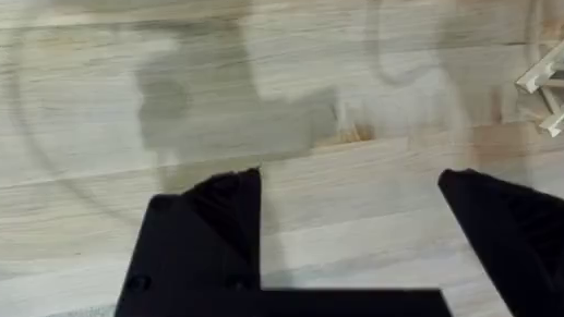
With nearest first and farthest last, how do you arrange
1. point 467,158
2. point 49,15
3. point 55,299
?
point 49,15
point 55,299
point 467,158

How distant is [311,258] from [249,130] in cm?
16.7

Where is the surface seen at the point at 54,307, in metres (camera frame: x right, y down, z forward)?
(-0.229, 0.150, 0.390)

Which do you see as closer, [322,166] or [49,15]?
[49,15]

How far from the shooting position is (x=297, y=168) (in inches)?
16.72

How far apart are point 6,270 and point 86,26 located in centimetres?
24.4

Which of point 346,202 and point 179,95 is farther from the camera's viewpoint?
point 346,202

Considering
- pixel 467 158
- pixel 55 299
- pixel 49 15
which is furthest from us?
pixel 467 158

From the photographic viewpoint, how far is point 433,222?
489 millimetres

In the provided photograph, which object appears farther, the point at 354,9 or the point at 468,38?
the point at 468,38

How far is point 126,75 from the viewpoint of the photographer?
35.7cm

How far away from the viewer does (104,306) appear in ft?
1.323

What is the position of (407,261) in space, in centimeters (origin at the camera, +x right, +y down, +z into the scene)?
(15.1, 12.5, 49.3)

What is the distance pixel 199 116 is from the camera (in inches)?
15.09

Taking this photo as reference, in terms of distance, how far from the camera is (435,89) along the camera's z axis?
447 millimetres

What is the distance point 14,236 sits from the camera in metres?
0.364

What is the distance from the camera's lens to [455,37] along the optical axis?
1.434 ft

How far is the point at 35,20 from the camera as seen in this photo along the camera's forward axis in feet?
1.071

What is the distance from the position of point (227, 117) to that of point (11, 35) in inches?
7.83

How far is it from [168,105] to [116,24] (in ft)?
0.276

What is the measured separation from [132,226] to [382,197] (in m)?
0.274

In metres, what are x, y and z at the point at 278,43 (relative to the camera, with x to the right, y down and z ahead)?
(-0.003, -0.113, 0.387)

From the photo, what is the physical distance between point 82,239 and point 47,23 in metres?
0.203
